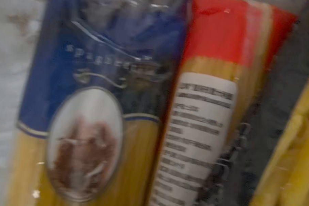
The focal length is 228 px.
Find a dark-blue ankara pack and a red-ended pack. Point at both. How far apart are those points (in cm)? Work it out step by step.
Dark-blue ankara pack: at (86, 136), depth ≈ 11.8 cm
Red-ended pack: at (213, 107), depth ≈ 12.8 cm
Offset across the image ≈ 7.0 cm
Depth offset = 12.8 − 11.8 = 1.0 cm
Total distance = √(offset across the image² + depth offset²) = √(7.0² + 1.0²) = 7.1 cm
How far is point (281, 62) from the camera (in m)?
0.12
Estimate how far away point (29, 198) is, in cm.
11.4
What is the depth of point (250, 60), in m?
0.13
